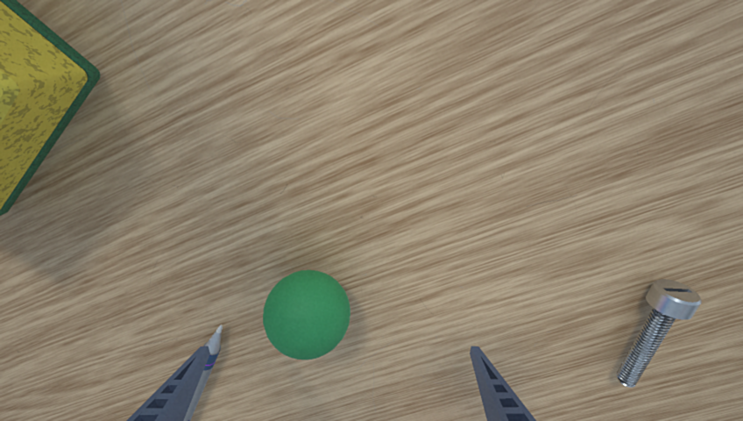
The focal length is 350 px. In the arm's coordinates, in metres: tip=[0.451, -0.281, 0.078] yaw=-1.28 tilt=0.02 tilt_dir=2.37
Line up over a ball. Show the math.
Ball: pixel (307, 315)
Going straight down, the gripper lands at: (342, 329)
Offset right in the image ≈ -0.014 m
Offset up in the image ≈ 0.013 m
Image right, in the arm's axes = (cos(yaw), sin(yaw)) = (cos(-1.28), sin(-1.28)) = (0.287, -0.958)
Image up, in the arm's axes = (-sin(yaw), cos(yaw)) = (0.958, 0.287)
Move = offset right × image right + offset up × image up = -0.014 × (0.287, -0.958) + 0.013 × (0.958, 0.287) = (0.008, 0.017) m
New position = tip + move = (0.451, -0.281) + (0.008, 0.017) = (0.459, -0.264) m
Length of the move = √(0.008² + 0.017²) = 0.019 m
Lined up before moving (within 0.02 m)? 0.019 < 0.02, so yes
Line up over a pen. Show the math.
Pen: pixel (214, 350)
Going straight down, the gripper lands at: (342, 329)
Offset right in the image ≈ -0.074 m
Offset up in the image ≈ -0.041 m
Image right, in the arm's axes = (cos(yaw), sin(yaw)) = (cos(-1.28), sin(-1.28)) = (0.287, -0.958)
Image up, in the arm's axes = (-sin(yaw), cos(yaw)) = (0.958, 0.287)
Move = offset right × image right + offset up × image up = -0.074 × (0.287, -0.958) + (-0.041) × (0.958, 0.287) = (-0.061, 0.059) m
New position = tip + move = (0.451, -0.281) + (-0.061, 0.059) = (0.390, -0.222) m
Length of the move = √((-0.061)² + 0.059²) = 0.085 m
Lined up before moving (within 0.02 m)? 0.085 ≥ 0.02, so no
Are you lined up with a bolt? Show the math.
Bolt: pixel (658, 324)
Going straight down, the gripper lands at: (342, 329)
Offset right in the image ≈ 0.156 m
Offset up in the image ≈ -0.012 m
Image right, in the arm's axes = (cos(yaw), sin(yaw)) = (cos(-1.28), sin(-1.28)) = (0.287, -0.958)
Image up, in the arm's axes = (-sin(yaw), cos(yaw)) = (0.958, 0.287)
Move = offset right × image right + offset up × image up = 0.156 × (0.287, -0.958) + (-0.012) × (0.958, 0.287) = (0.033, -0.153) m
New position = tip + move = (0.451, -0.281) + (0.033, -0.153) = (0.484, -0.434) m
Length of the move = √(0.033² + (-0.153)²) = 0.157 m
Lined up (within 0.02 m)? 0.157 ≥ 0.02, so no
